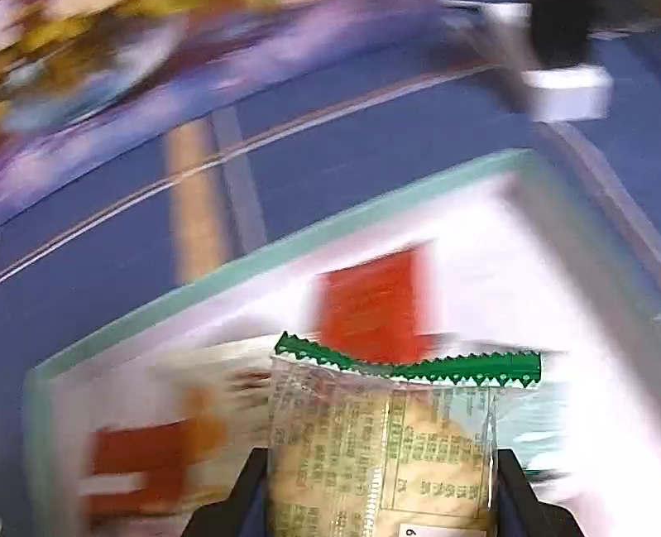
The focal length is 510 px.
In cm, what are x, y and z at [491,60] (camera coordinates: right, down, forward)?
(11.6, -15.8, 34.3)

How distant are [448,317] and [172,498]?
0.484ft

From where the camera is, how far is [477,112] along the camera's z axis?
0.313 m

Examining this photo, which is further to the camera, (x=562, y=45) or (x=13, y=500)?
(x=562, y=45)

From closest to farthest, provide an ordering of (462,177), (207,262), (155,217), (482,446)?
(482,446)
(462,177)
(207,262)
(155,217)

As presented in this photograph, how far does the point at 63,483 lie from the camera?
220 millimetres

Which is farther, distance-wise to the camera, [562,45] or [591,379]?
[562,45]

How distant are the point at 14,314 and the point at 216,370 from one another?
216 mm

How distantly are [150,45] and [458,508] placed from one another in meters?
0.361

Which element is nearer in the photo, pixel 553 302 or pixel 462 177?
pixel 553 302

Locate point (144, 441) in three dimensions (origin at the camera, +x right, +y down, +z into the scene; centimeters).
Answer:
(-8.3, 7.4, 20.4)

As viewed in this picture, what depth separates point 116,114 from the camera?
0.360m

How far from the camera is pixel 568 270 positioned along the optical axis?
0.229m

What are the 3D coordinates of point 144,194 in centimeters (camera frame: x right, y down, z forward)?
(-13.3, -5.5, 34.5)

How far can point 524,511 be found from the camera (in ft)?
0.270

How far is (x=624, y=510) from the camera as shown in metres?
0.161

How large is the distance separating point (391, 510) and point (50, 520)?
19.4cm

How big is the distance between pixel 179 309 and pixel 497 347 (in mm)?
157

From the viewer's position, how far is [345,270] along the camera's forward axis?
25.0 cm

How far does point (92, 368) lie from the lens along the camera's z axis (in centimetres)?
25.5

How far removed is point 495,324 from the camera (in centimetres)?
22.4

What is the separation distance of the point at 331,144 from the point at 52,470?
0.832 ft

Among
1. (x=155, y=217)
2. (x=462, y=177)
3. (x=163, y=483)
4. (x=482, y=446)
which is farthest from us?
(x=155, y=217)
